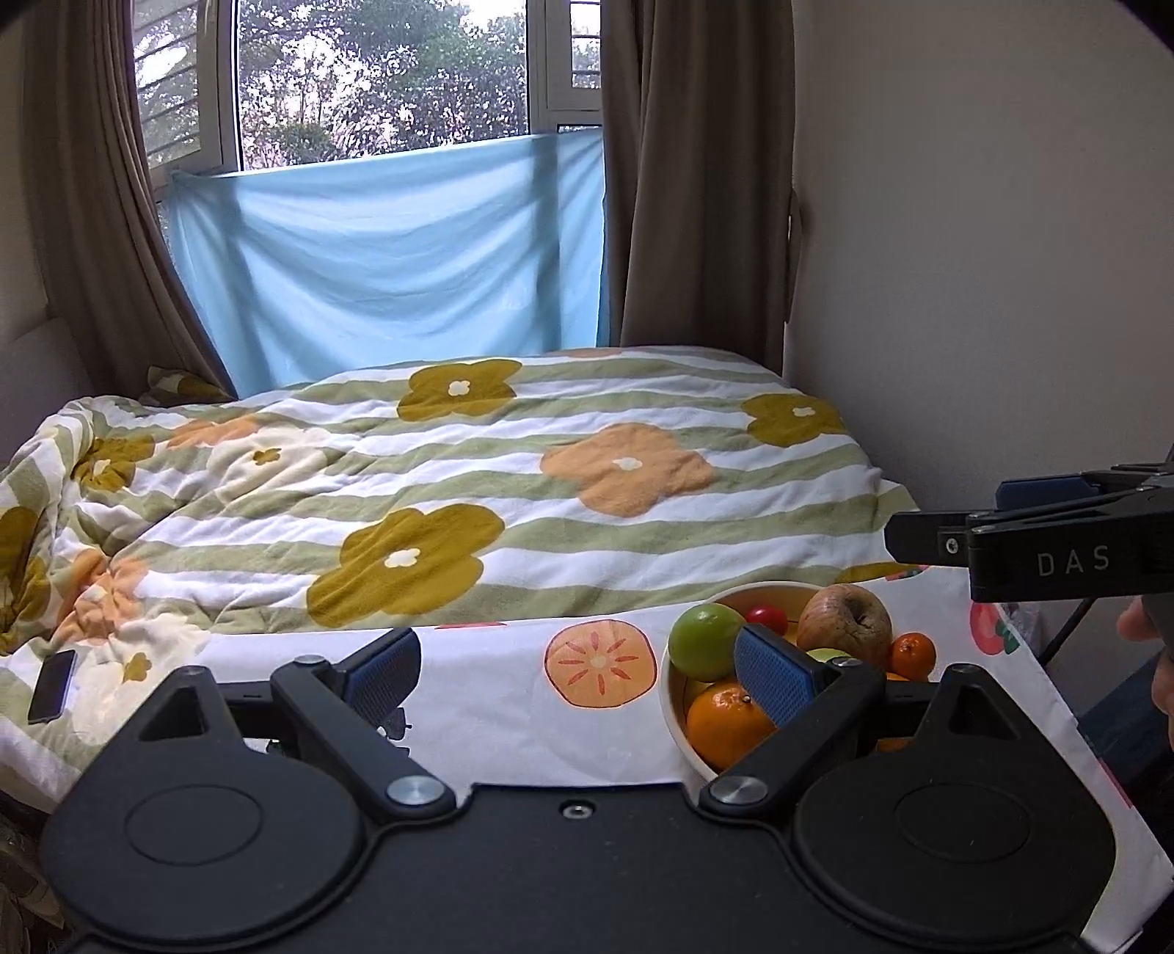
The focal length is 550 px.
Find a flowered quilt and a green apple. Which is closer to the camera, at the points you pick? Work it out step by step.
Flowered quilt: at (601, 478), depth ≈ 89.4 cm
Green apple: at (703, 634), depth ≈ 32.7 cm
Compare the depths: 32.7 < 89.4
Closer: green apple
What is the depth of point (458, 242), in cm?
137.4
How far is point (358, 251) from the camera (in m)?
1.32
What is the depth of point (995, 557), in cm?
11.6
